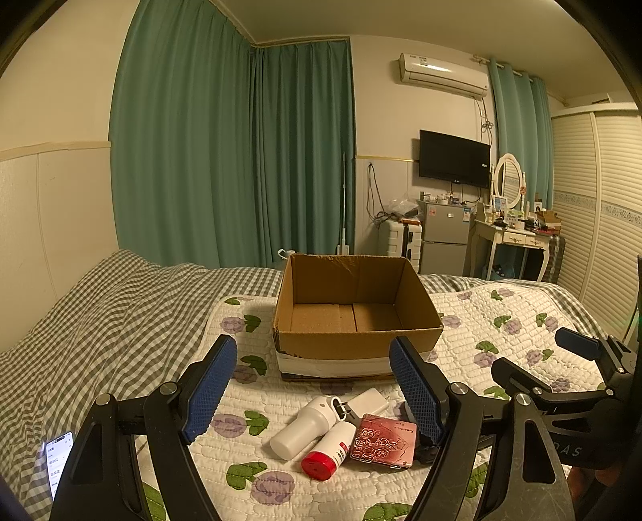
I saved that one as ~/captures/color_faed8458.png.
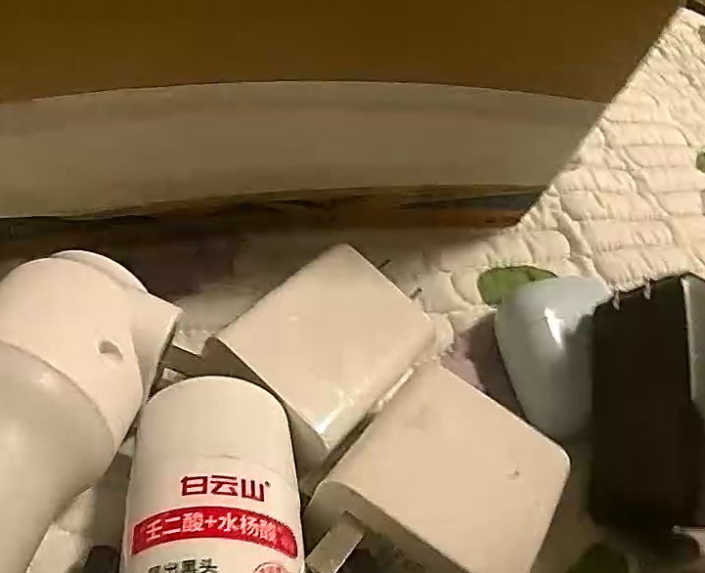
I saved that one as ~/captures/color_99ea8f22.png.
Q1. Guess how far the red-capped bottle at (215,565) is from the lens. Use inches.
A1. 3.5 inches.

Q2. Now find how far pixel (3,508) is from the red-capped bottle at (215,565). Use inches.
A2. 1.5 inches.

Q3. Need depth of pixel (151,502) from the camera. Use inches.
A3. 3.9 inches.

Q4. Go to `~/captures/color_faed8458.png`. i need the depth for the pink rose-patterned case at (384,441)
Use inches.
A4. 8.7 inches.

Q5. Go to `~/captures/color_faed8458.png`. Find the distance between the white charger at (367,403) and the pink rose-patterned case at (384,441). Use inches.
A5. 2.8 inches.

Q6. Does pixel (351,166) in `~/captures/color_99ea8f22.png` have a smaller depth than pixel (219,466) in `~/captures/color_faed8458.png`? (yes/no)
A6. Yes.

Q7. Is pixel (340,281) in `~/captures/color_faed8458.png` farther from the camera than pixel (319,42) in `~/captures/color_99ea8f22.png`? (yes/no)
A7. Yes.

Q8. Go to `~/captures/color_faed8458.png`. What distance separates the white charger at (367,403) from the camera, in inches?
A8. 11.4 inches.

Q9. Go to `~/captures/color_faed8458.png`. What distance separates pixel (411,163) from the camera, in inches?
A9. 74.7 inches.

